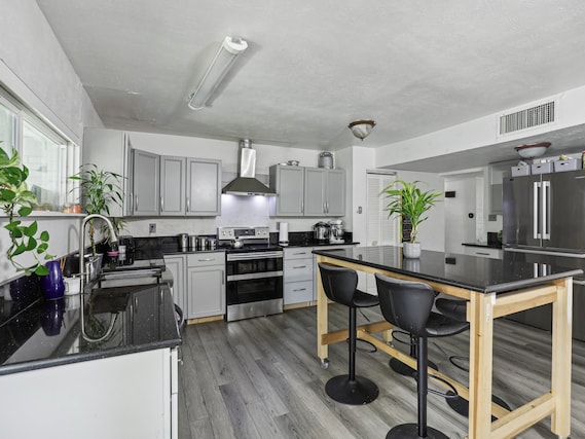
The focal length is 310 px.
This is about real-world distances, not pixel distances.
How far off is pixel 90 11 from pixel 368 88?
2.04 m

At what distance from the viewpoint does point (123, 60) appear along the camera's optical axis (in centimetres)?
233

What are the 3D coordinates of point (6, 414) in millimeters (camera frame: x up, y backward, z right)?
(-572, -941, -835)

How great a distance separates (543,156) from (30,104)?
539 cm

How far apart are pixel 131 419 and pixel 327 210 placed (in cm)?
417

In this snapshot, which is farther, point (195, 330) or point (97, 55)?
point (195, 330)

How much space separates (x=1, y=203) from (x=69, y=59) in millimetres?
1625

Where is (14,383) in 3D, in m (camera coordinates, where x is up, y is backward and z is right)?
(-0.49, -0.95, -0.82)

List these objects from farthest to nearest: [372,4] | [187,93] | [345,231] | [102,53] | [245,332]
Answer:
[345,231], [245,332], [187,93], [102,53], [372,4]

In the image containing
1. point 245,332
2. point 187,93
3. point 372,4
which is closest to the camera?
point 372,4

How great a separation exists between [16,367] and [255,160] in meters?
3.95

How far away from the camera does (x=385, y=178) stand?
206 inches

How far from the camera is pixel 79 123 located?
2.66 metres

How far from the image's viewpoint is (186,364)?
2827 mm

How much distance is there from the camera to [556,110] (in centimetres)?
273

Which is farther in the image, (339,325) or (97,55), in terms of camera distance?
(339,325)

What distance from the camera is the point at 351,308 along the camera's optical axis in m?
2.45

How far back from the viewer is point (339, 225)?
4993 mm

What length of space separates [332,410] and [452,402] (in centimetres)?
87

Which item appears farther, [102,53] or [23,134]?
[102,53]

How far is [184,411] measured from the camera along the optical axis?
216 cm

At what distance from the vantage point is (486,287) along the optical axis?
1.48 metres

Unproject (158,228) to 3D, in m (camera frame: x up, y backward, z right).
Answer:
(-0.13, -4.33, -1.83)
